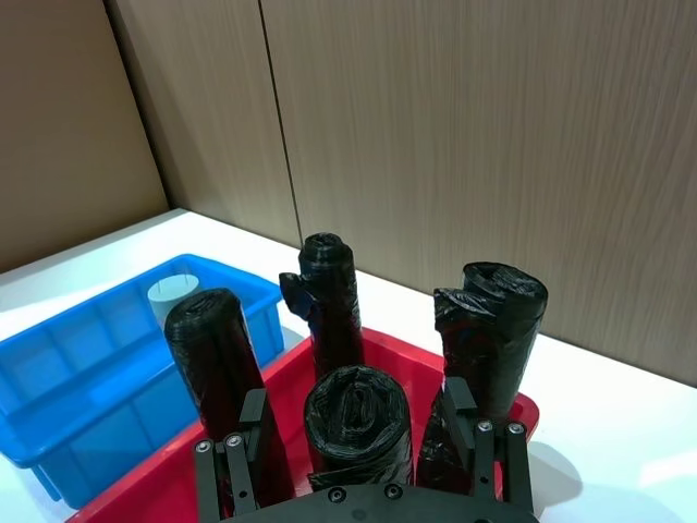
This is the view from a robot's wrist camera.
The range offset of point (39, 406) beyond point (625, 493) is 0.125 m.
In this image, the depth of point (21, 494) is roughly 0.332 m.
Of point (622, 444) and point (518, 404), the one nearer the lens is point (518, 404).
Point (518, 404) and point (622, 444) sit about 0.118 m from each other.
The z-distance from the camera to point (129, 263) is 0.696 m.
